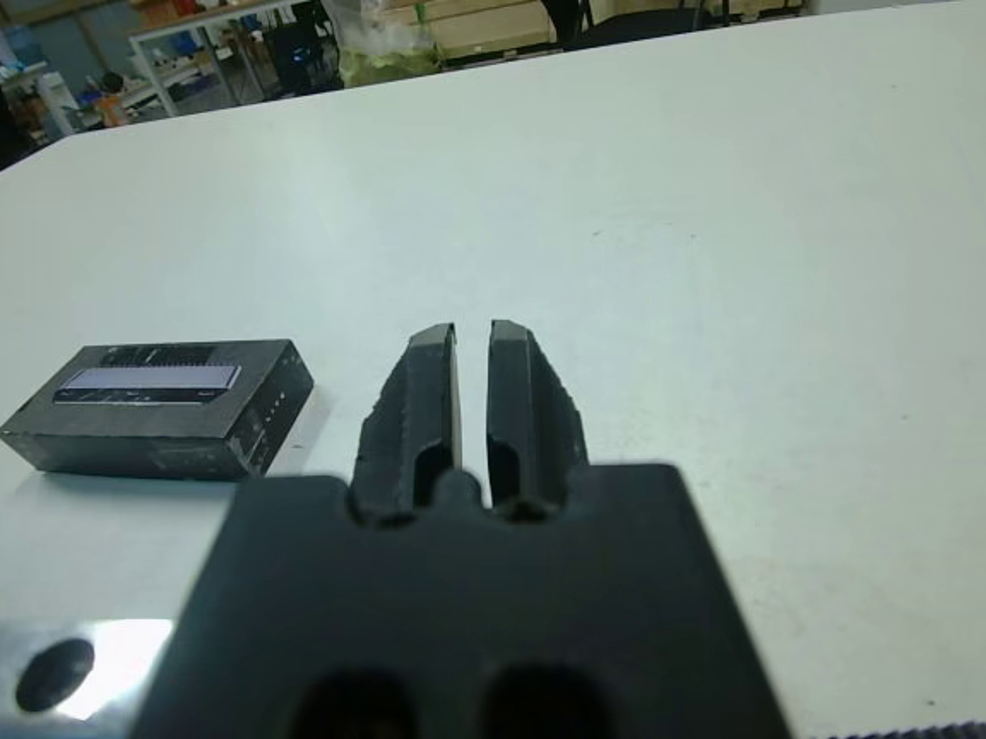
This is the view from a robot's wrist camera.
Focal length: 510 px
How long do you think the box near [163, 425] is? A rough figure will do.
Around 0.12 meters long.
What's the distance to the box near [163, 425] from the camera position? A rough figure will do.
Somewhere near 0.19 meters.
